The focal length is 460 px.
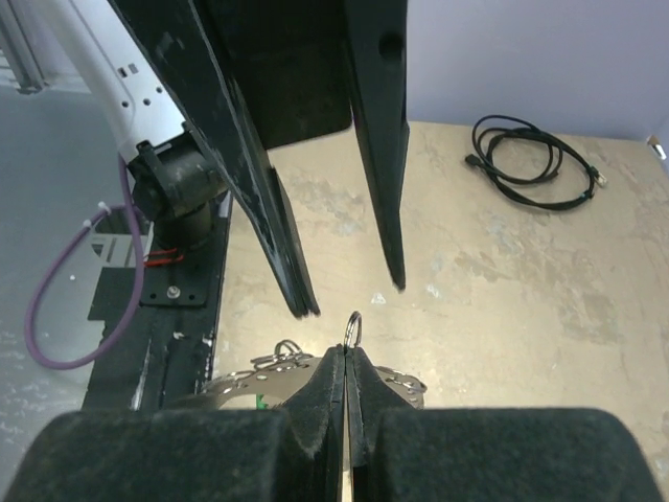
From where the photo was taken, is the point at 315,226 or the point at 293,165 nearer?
the point at 315,226

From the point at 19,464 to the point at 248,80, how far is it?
0.459ft

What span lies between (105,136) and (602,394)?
2.312ft

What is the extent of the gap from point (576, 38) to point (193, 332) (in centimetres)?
67.5

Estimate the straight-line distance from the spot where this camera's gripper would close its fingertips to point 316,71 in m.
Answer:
0.088

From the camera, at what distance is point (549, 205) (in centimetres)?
64.2

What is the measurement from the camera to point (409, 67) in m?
0.690

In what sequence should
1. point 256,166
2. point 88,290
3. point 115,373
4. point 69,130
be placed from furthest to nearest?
point 69,130 > point 88,290 > point 115,373 > point 256,166

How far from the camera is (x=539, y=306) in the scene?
0.551 metres

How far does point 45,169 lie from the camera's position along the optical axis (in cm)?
58.3

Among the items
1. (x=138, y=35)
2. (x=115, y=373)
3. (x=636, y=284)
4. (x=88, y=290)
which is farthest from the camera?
(x=636, y=284)

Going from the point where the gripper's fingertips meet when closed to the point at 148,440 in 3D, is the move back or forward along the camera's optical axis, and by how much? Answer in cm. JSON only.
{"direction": "back", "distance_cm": 11.5}

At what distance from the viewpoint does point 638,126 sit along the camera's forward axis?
2.600 ft

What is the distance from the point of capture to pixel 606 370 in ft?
1.668

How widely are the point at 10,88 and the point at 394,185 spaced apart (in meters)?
0.739

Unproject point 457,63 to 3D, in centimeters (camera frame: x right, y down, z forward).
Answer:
(18.7, -28.6, 68.6)

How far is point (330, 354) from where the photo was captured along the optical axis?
0.127 metres

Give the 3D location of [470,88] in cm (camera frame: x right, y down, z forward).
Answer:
(21.9, -26.0, 72.0)

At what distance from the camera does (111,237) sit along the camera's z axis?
532mm

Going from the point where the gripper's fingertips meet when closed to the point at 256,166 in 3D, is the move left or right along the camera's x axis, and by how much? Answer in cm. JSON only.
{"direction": "left", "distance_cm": 2.9}

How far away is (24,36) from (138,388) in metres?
0.518

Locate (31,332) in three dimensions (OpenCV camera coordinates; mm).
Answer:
(-301, 81, 458)

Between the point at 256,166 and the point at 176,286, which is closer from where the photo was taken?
the point at 256,166

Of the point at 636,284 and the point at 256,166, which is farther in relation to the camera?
the point at 636,284

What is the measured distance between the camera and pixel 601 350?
1.719 feet

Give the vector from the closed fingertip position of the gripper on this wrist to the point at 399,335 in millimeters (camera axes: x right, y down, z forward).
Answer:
(70, 67, 361)

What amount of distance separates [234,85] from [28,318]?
0.436m
